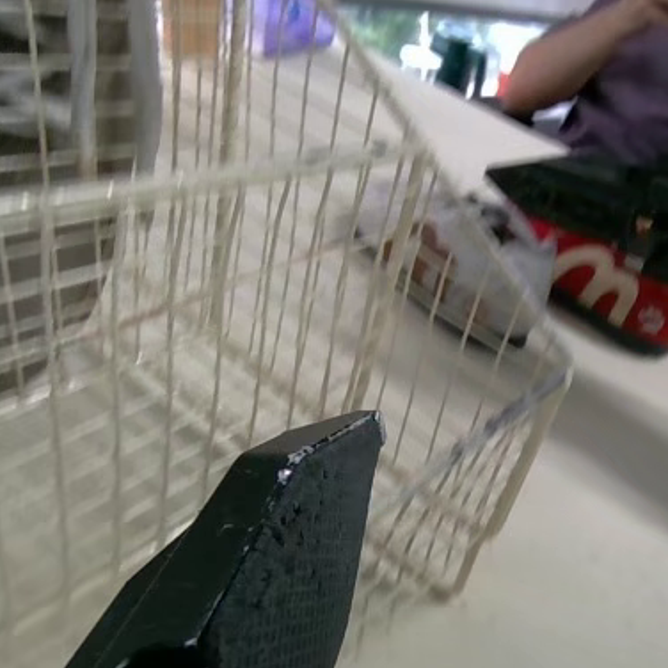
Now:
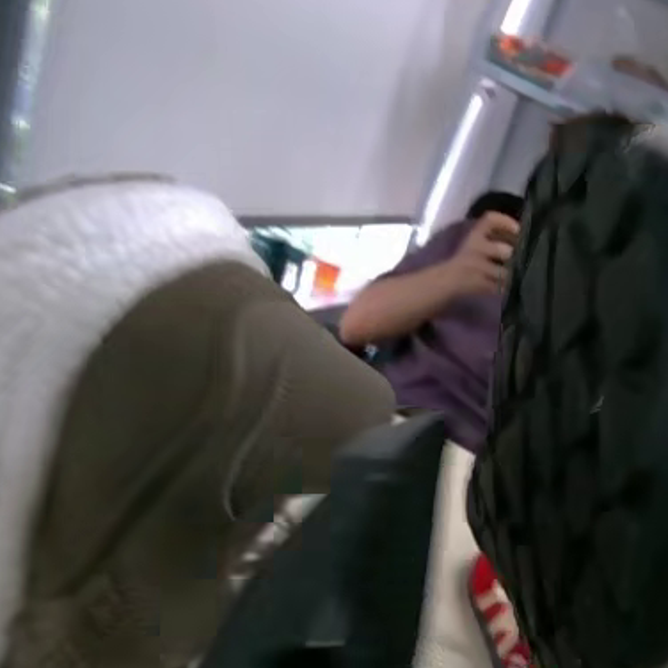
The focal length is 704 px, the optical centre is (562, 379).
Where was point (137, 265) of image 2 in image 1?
out of view
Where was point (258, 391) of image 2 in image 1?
out of view
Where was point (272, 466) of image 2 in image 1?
out of view
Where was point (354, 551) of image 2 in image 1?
on the gripper
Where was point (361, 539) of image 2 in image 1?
on the gripper
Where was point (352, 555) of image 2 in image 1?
on the gripper
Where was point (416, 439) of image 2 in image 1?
on the gripper
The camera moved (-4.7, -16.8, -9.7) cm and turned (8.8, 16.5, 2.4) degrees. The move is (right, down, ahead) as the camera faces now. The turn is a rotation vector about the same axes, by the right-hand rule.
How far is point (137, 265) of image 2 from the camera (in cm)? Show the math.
In image 1: out of view, so can't triangulate
Depth ~ 16.8 cm
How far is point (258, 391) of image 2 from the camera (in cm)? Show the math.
In image 1: out of view, so can't triangulate
Depth ~ 17.1 cm
